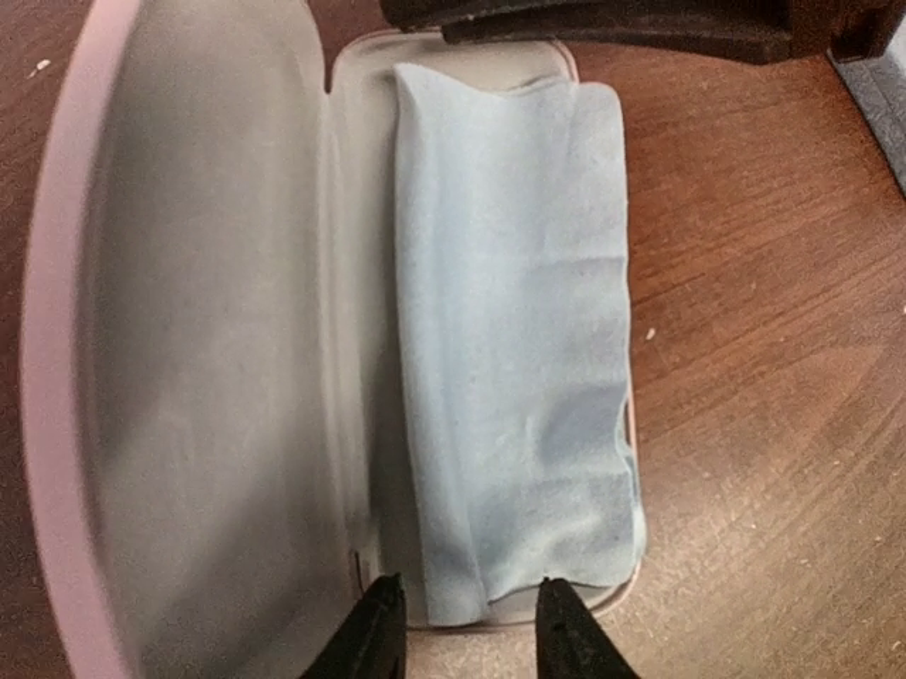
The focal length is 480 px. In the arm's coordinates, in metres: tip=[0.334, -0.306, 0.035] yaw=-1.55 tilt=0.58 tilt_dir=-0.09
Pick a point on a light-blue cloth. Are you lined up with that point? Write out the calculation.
Light-blue cloth: pixel (514, 297)
Going straight down, the gripper lands at: (469, 594)
Error right in the picture ≈ 0.011 m
Error up in the picture ≈ 0.071 m
Picture right, in the arm's axes = (cos(yaw), sin(yaw)) = (cos(-1.55), sin(-1.55)) = (0.021, -1.000)
Picture up, in the arm's axes = (-sin(yaw), cos(yaw)) = (1.000, 0.021)
Move = error right × picture right + error up × picture up = 0.011 × (0.021, -1.000) + 0.071 × (1.000, 0.021) = (0.071, -0.010) m
Goal = tip + move = (0.334, -0.306) + (0.071, -0.010) = (0.405, -0.316) m
Distance to move = √(0.071² + (-0.010)²) = 0.072 m
Lined up (within 0.02 m)? 0.072 ≥ 0.02, so no
